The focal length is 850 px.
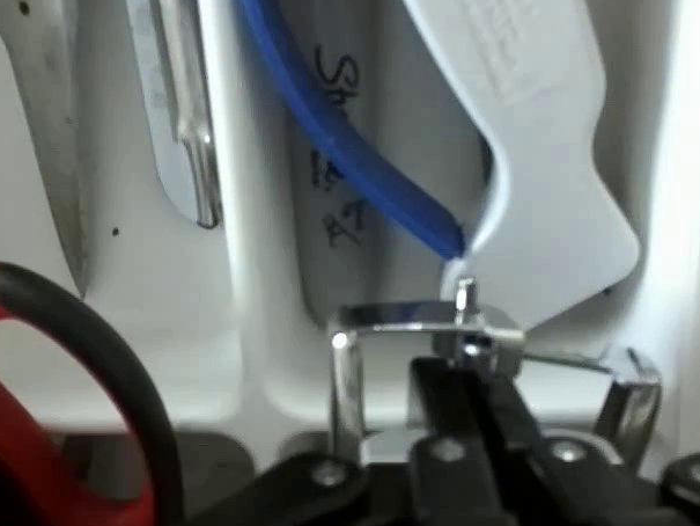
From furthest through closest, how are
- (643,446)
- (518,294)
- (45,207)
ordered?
(45,207) → (518,294) → (643,446)

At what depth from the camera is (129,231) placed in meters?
0.22

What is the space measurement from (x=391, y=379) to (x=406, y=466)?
0.146ft

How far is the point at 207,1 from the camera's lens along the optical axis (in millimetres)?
166

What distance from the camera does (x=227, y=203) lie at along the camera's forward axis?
0.18 meters

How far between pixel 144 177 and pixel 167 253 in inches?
0.82

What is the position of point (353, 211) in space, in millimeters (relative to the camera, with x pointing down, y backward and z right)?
(-12, -206, 1)

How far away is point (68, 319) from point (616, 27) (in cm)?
13.3

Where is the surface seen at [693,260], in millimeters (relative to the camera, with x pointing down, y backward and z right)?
(0, -178, 70)

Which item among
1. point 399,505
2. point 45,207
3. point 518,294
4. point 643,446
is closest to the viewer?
point 399,505

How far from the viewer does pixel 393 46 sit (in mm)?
200

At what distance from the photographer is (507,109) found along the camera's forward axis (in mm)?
176

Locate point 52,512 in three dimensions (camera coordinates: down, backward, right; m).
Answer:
(0.059, -0.193, -0.070)

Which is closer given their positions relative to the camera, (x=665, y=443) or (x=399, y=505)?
(x=399, y=505)

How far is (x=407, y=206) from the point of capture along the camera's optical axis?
0.620 ft

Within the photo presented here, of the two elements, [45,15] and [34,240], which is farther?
[34,240]

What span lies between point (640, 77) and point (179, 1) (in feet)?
0.34

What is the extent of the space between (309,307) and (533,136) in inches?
2.83

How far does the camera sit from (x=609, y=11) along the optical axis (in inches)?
7.64

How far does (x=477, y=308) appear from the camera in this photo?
17.0 cm

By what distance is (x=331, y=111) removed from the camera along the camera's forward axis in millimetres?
183

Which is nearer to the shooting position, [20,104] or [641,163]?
[641,163]

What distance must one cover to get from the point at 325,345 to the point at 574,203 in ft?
0.23
